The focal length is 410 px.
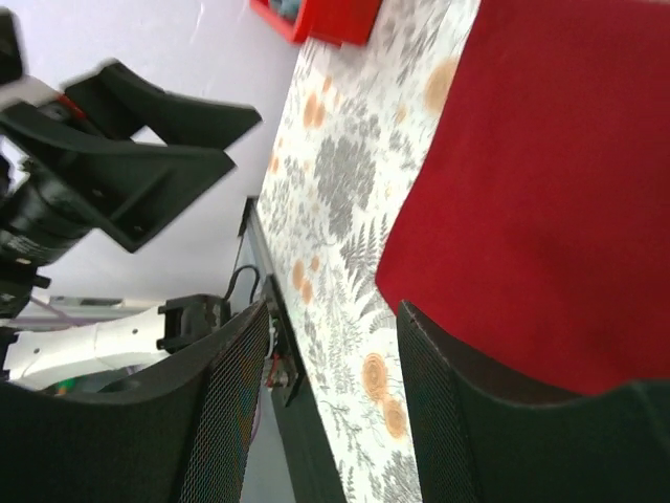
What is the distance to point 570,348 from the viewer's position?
0.583 feet

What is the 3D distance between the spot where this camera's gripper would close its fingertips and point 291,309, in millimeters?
406

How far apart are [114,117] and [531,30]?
27.3cm

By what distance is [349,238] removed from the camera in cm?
41.4

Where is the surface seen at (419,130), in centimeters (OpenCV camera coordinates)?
(6.6, -9.9, 32.3)

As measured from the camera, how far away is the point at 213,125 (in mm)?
312

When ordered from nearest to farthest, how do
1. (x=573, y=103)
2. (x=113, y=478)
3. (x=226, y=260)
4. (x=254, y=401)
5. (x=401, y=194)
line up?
(x=113, y=478)
(x=254, y=401)
(x=573, y=103)
(x=401, y=194)
(x=226, y=260)

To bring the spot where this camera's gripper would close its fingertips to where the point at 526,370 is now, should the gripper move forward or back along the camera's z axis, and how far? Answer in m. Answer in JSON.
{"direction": "forward", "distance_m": 0.044}

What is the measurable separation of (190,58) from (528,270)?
60.0 centimetres

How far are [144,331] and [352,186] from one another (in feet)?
1.007

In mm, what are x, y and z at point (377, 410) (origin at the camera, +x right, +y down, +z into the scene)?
(35, 129, 343)

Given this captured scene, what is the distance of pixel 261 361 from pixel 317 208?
1.234 feet

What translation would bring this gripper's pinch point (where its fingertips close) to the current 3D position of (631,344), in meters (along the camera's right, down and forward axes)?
(0.114, 0.014, 0.005)

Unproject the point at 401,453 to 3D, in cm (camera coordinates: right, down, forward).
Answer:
(5.0, 14.9, 30.9)

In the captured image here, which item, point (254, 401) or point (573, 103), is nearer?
point (254, 401)

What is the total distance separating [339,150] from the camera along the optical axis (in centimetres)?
45.3

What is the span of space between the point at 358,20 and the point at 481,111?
0.230m

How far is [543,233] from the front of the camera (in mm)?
192

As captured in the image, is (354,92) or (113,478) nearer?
(113,478)

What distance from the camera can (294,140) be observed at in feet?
1.950

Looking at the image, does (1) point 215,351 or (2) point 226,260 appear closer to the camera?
(1) point 215,351

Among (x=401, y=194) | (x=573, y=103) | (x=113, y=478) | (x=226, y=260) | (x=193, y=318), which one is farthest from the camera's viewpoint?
(x=226, y=260)

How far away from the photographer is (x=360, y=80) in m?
0.423

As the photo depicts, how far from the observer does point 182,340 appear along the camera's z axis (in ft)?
1.602

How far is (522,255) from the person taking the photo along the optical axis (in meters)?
0.202

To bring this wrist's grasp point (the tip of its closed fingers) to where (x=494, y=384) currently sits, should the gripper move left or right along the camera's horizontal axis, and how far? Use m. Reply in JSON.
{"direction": "right", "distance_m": 0.030}

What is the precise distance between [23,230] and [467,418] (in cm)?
33.5
